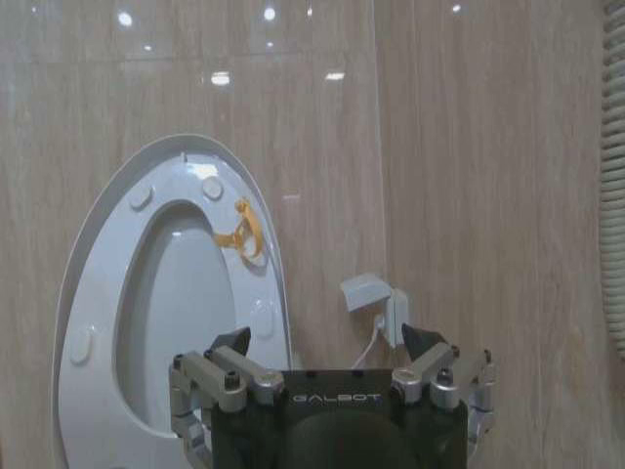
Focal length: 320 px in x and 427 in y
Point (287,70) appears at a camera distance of 33.9 inches.
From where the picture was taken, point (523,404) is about 15.7 inches away.
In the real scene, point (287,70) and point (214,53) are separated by 7.7 inches, point to point.
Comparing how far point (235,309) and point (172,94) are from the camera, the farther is point (172,94).
